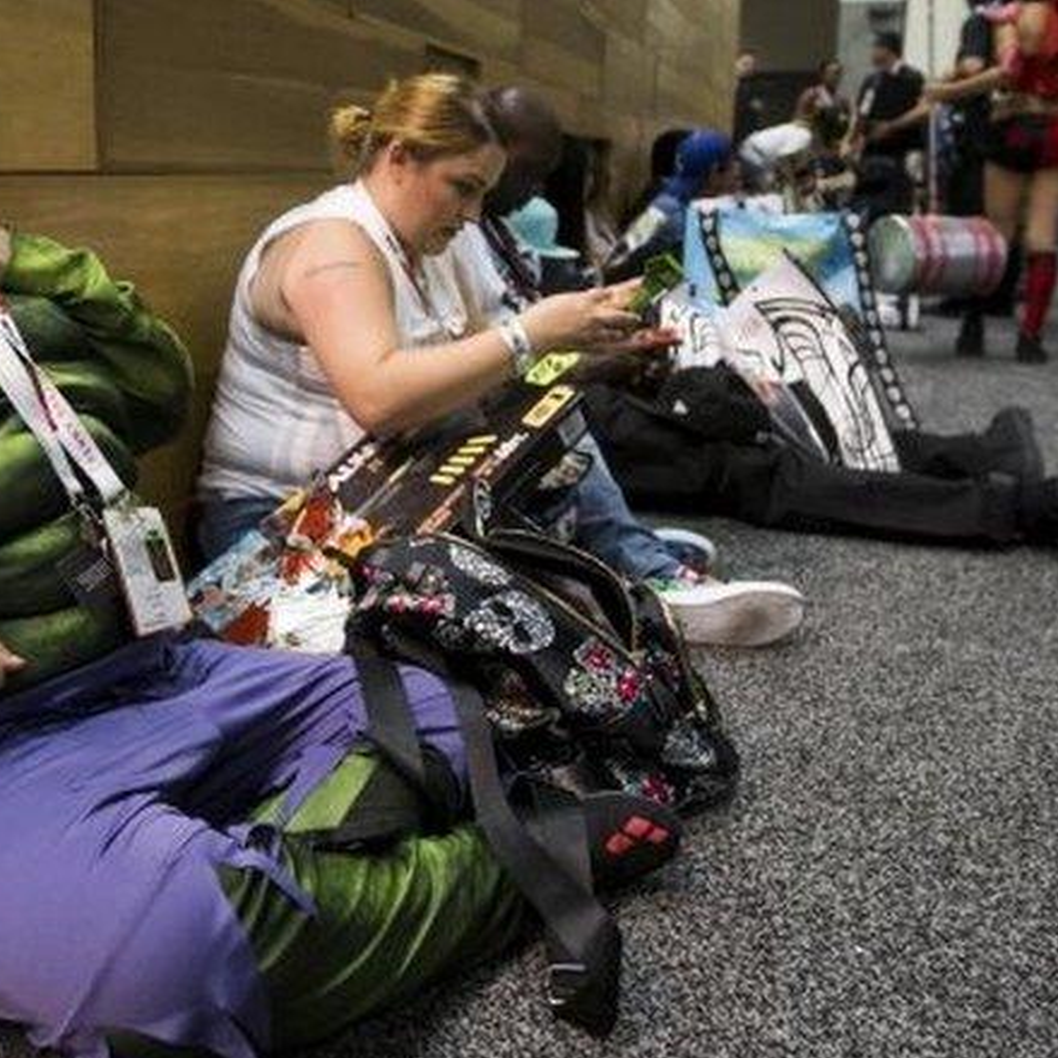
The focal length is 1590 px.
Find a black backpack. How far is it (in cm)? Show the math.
Location: (542, 715)
Edges: (455, 537), (614, 1023)
Span in pixels = √((614 − 455)² + (1023 − 537)²) = 511 px
Actual span ≈ 54.1 cm
Distance from the camera = focal length × actual span ÷ span in pixels = 1590 × 54.1 ÷ 511 = 168.3 cm
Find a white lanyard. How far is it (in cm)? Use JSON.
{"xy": [30, 393], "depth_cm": 149.9}
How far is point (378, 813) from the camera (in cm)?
145.7
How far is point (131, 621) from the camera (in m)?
1.538
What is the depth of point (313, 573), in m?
1.910
